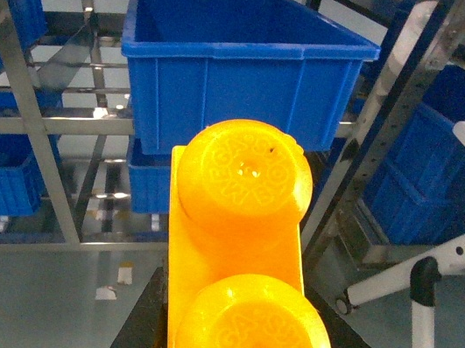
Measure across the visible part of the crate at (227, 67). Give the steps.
Actual span ~ 33.2 cm
Endpoints: (130, 70), (361, 65)
Apparent span = sqrt((361 - 130)**2 + (70 - 65)**2) = 231 px
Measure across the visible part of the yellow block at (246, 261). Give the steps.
Actual span ~ 2.7 cm
Endpoints: (169, 261), (300, 261)
Apparent span = 300 - 169 = 131 px
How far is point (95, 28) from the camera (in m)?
1.220
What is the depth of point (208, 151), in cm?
6.7
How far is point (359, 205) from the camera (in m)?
1.056
